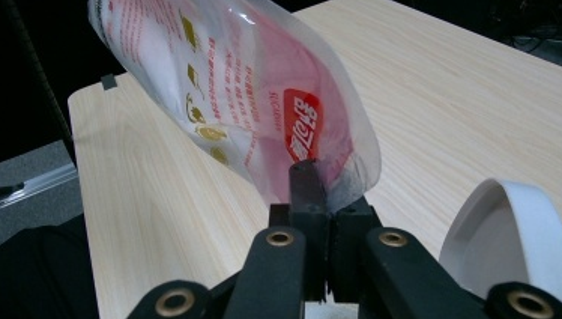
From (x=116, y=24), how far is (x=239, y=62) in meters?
0.082

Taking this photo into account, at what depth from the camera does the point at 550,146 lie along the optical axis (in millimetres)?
328

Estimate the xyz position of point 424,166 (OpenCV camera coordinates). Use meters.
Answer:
(0.148, 0.007, 0.331)

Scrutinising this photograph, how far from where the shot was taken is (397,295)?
57mm

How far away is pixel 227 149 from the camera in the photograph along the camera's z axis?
0.540ft

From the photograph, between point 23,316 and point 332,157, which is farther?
point 23,316

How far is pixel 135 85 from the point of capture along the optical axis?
517 millimetres

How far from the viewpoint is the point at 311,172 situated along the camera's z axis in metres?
0.104

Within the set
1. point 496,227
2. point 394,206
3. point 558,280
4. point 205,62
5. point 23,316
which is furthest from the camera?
point 23,316

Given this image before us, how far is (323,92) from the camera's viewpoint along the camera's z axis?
0.097 m

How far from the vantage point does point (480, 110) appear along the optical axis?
379 millimetres

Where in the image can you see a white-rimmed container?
(510, 235)

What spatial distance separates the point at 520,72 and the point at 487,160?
179 millimetres

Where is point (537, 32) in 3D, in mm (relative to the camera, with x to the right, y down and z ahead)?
(1220, -604, 1525)

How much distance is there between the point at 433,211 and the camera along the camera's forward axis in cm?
29.3

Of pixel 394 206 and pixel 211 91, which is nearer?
pixel 211 91

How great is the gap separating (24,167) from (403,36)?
1.521 meters

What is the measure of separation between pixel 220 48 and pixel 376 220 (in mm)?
88
